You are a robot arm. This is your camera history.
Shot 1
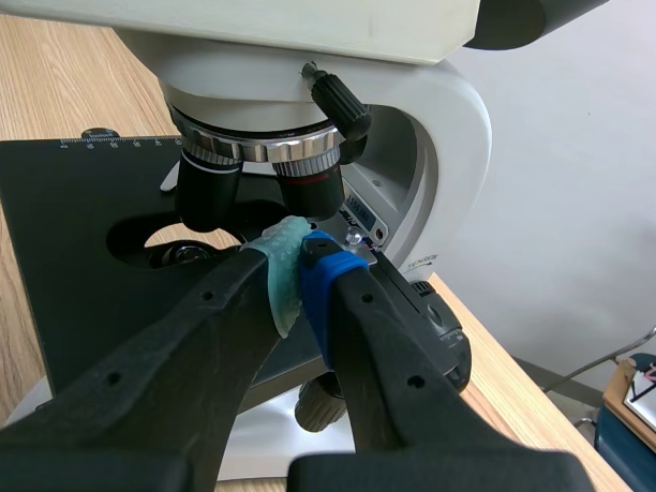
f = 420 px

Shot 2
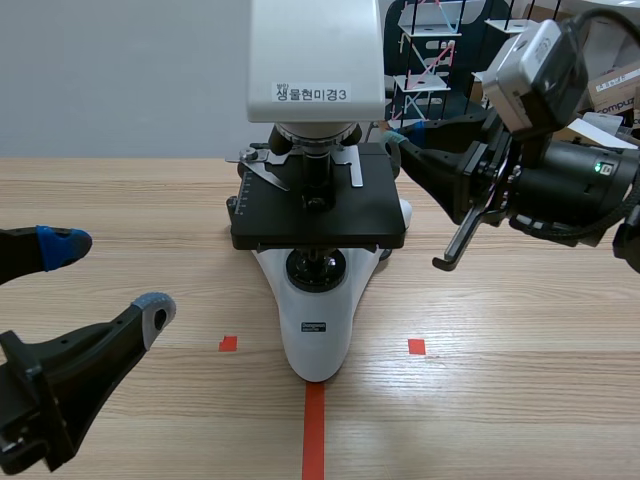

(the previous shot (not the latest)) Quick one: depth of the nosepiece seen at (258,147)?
about 13.2 cm

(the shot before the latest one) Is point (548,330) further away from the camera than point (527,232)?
yep

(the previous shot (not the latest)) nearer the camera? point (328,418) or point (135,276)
point (135,276)

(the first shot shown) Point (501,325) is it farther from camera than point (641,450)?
yep

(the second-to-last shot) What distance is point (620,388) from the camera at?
about 92.5 cm

